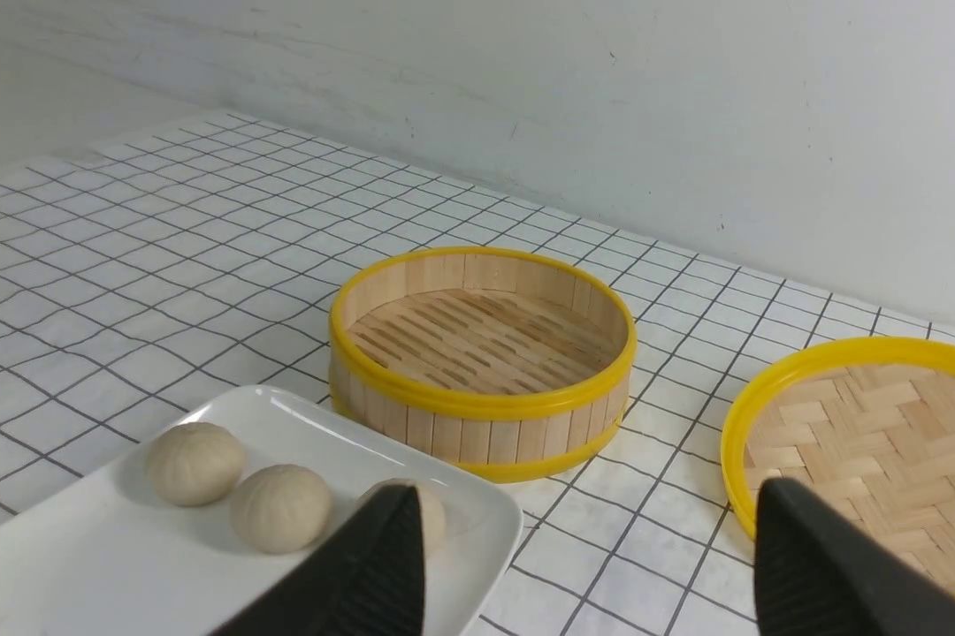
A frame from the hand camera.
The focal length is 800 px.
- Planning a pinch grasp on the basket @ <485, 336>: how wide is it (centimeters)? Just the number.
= 20
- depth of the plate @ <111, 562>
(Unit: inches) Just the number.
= 17
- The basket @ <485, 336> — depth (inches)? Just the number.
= 25
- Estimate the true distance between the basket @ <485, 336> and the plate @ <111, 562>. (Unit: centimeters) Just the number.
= 29
